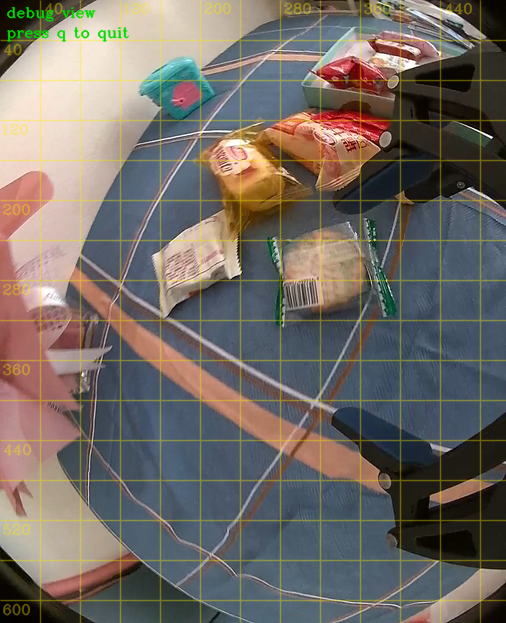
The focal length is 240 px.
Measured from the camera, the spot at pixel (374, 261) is 136 millimeters away.
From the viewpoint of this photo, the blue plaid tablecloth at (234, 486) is 155 millimeters away.
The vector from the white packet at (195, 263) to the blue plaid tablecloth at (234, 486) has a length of 181 millimeters.
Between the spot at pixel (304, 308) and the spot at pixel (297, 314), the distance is 19 millimeters.
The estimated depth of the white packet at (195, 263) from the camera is 172 millimeters.
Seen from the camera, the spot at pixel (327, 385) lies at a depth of 145 millimeters.
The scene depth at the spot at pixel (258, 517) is 143 millimeters.
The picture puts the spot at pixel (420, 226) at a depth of 135 millimeters.
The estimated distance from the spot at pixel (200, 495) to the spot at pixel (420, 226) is 284 millimeters.
